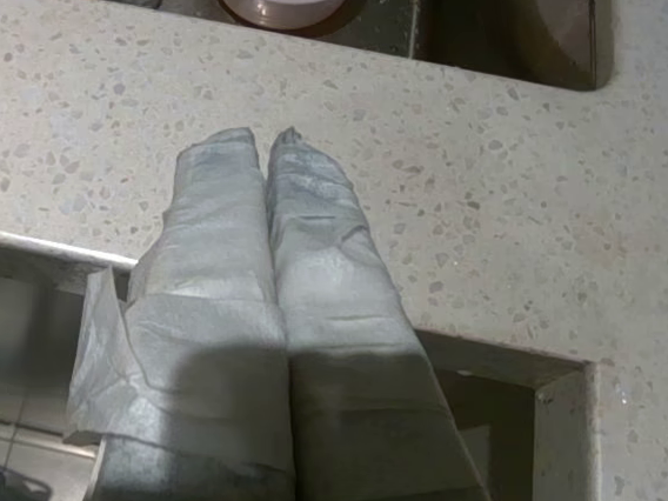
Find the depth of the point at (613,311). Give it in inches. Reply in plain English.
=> 10.3 inches from the camera.
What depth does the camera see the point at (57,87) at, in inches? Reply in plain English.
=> Estimated at 9.8 inches.
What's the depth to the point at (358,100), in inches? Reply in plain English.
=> Close to 10.6 inches.
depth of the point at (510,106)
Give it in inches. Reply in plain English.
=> The depth is 11.1 inches.
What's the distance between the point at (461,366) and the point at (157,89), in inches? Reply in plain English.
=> I'd say 5.5 inches.
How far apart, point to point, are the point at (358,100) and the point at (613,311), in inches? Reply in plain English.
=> Around 4.2 inches.
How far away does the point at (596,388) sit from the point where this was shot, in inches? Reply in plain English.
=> About 9.9 inches from the camera.
